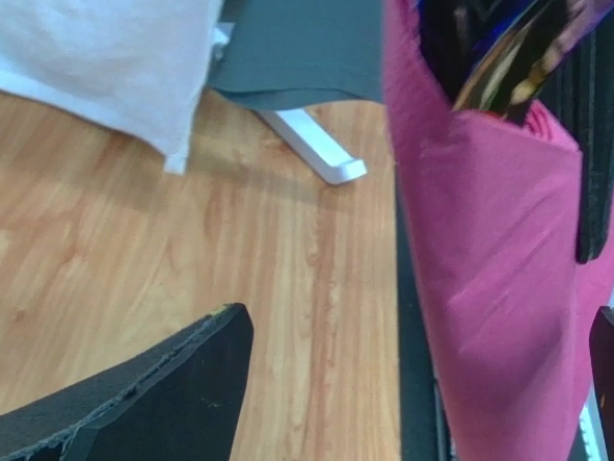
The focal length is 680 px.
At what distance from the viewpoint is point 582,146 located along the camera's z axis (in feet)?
0.417

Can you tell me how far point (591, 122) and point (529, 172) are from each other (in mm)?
32

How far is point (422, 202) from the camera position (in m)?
0.102

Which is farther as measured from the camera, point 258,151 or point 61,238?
point 258,151

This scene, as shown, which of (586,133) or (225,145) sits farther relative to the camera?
(225,145)

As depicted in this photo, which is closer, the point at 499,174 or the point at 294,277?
the point at 499,174

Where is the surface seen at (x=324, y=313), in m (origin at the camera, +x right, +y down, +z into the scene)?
(0.015, 0.065, 0.536)

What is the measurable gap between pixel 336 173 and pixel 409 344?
0.187 m

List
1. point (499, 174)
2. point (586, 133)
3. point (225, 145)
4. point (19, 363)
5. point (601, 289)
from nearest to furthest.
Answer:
point (499, 174) → point (586, 133) → point (601, 289) → point (19, 363) → point (225, 145)

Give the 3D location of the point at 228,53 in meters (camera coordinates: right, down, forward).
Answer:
(-0.059, -0.138, 0.549)

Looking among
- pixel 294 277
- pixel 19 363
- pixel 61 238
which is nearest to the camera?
pixel 19 363

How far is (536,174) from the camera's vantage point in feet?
0.348

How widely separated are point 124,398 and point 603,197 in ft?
0.315

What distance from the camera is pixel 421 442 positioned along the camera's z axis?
0.475m

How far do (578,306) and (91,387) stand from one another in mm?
96

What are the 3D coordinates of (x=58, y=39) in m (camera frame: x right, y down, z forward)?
(-0.185, -0.145, 0.552)

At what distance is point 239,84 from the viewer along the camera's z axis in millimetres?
560

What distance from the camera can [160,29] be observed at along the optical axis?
51.6 cm

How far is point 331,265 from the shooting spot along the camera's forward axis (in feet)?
1.890

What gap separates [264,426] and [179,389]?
0.358 metres

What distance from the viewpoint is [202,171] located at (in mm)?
615

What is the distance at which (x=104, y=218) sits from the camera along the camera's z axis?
544mm

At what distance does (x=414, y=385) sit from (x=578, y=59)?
0.419 m
